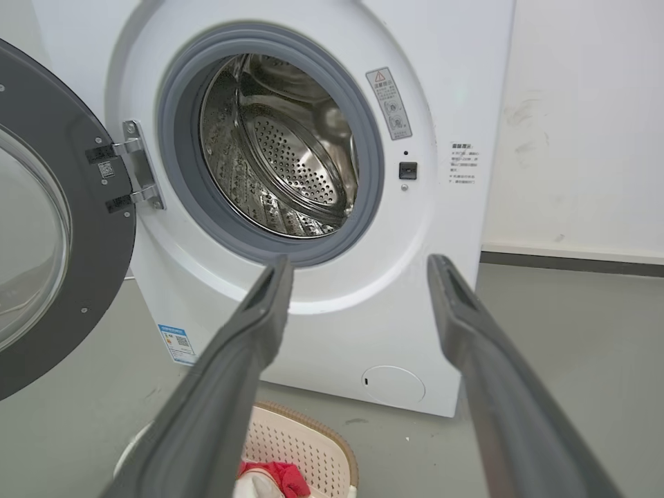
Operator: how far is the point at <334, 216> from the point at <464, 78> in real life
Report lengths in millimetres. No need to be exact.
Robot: 578 mm
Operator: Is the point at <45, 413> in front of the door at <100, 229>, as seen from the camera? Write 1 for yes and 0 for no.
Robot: 0
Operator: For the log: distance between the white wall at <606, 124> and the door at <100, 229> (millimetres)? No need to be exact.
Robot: 1080 mm
